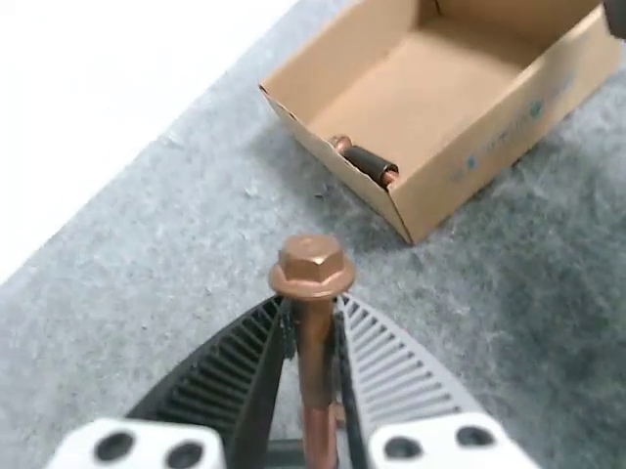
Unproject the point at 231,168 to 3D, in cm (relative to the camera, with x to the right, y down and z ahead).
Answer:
(-7.0, -5.7, 37.6)

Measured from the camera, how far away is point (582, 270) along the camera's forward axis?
21.5cm

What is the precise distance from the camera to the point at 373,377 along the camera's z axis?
92 mm

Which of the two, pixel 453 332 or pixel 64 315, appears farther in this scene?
pixel 64 315

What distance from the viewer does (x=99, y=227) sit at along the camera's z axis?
15.95 inches

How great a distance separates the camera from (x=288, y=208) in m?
0.321

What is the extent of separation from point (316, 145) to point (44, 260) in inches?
11.32

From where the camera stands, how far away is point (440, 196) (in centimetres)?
24.3

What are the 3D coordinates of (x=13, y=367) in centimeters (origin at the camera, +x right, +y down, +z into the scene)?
(-23.4, 10.3, 34.5)

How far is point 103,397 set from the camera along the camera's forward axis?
291 millimetres

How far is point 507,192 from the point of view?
0.836 ft

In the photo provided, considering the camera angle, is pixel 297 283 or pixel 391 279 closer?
pixel 297 283

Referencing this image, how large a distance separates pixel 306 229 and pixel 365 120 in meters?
0.101

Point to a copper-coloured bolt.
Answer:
(311,269)

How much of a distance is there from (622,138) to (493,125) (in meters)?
0.079

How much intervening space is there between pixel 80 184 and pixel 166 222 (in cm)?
10.5

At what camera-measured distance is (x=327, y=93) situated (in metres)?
0.347

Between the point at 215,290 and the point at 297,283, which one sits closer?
the point at 297,283
